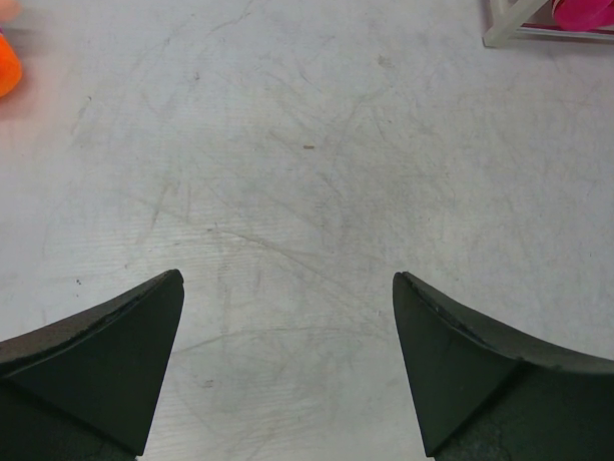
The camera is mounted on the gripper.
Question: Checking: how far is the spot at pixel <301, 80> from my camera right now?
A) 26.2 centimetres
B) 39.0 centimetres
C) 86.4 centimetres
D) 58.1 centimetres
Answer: B

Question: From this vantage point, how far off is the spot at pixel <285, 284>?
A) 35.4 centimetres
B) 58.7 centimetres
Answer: A

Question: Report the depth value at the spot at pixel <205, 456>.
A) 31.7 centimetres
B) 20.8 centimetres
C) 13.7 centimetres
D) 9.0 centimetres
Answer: A

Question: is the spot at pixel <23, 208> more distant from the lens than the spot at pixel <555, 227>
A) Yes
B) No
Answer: B

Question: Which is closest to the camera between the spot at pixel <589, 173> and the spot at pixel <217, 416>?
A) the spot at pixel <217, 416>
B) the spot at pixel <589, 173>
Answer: A

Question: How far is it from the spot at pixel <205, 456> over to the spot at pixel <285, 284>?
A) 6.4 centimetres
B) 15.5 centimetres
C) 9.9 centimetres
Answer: B

